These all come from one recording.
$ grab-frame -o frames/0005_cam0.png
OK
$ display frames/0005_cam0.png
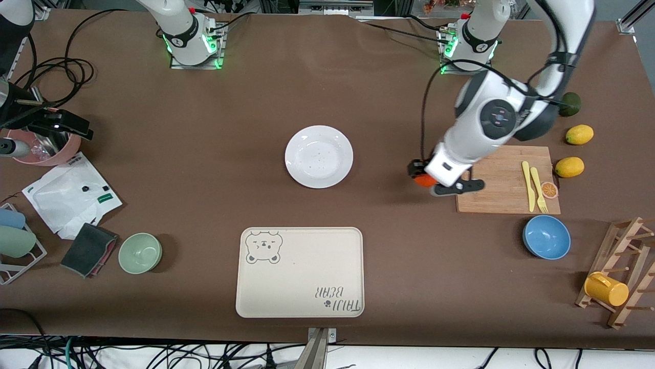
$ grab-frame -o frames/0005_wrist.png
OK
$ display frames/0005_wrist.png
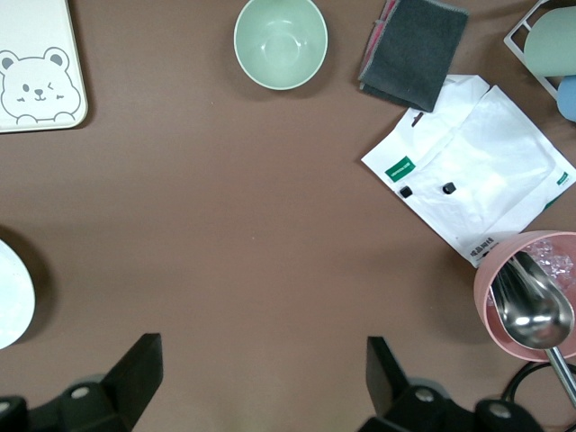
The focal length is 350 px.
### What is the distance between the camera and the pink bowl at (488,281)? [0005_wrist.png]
The pink bowl at (488,281) appears at a camera distance of 49.3 cm.

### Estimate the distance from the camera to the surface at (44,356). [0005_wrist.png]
The scene depth at the surface at (44,356) is 60.6 cm.

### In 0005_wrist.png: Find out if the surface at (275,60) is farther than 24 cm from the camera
yes

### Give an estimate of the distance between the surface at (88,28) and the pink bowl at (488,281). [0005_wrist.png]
A straight line from the surface at (88,28) to the pink bowl at (488,281) would be 67.2 cm long.

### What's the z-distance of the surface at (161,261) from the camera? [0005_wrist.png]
Looking through the camera, the surface at (161,261) is about 56.7 cm away.

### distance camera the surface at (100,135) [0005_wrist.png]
The surface at (100,135) is at a depth of 52.1 cm.

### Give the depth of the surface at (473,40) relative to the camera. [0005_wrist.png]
Along the camera's viewing axis, the surface at (473,40) is 49.3 cm out.

